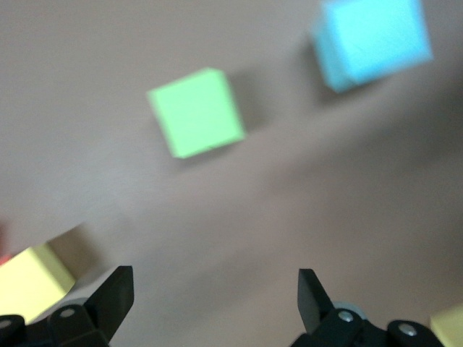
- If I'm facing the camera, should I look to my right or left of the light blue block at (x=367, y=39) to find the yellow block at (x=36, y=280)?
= right
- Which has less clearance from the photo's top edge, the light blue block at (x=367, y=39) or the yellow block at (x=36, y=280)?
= the light blue block
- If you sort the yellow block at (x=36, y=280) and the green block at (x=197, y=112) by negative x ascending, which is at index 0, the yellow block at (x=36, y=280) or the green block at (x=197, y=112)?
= the green block
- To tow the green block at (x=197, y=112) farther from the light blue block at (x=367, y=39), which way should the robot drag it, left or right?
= left
